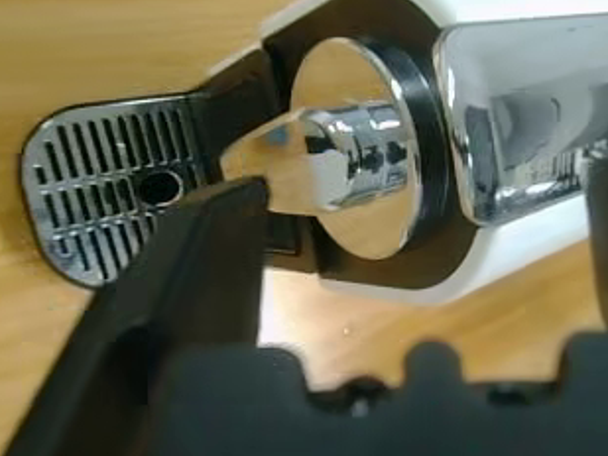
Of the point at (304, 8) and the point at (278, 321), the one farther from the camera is the point at (278, 321).
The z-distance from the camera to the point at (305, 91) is 18.1 centimetres.
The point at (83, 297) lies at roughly 30.0 centimetres from the camera.
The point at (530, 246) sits 15.7 centimetres from the camera.
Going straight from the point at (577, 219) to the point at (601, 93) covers 3.8 centimetres.
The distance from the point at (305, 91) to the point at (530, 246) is 8.2 centimetres.
